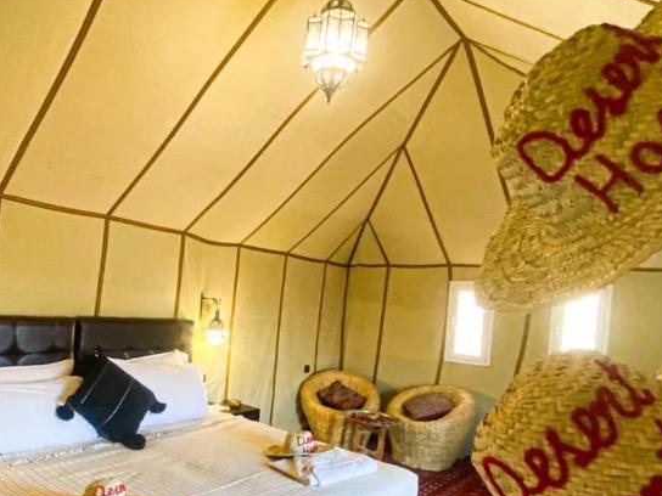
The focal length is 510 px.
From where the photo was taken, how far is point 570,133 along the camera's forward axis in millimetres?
452

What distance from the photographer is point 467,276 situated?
5.49 meters

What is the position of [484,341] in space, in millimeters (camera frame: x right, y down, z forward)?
(1509, 1000, 5454)

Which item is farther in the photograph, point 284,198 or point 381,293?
point 381,293

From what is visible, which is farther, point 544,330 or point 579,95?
point 544,330

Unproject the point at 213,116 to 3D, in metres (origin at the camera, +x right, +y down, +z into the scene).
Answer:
(-0.77, -0.80, 3.26)

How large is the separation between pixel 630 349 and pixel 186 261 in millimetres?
3972

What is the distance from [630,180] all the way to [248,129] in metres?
3.29

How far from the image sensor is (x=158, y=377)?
3.26 m

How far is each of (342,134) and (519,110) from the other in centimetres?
373

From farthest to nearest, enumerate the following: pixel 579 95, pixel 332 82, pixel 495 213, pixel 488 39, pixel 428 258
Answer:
pixel 428 258
pixel 495 213
pixel 488 39
pixel 332 82
pixel 579 95

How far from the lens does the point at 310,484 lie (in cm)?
235

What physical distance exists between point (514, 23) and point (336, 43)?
1135mm

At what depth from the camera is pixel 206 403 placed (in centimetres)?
348

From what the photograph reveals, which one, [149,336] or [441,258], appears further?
[441,258]

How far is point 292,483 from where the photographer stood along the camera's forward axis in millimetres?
2368

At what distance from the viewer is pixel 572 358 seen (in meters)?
0.46

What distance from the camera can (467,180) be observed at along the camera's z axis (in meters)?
4.78

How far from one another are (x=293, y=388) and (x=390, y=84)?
3.24 metres

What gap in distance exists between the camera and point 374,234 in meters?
5.96

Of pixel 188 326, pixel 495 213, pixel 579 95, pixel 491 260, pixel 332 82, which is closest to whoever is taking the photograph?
pixel 579 95

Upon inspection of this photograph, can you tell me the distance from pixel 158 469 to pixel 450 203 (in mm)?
3648

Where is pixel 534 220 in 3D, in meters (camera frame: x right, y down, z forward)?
(0.20, -0.02, 0.56)
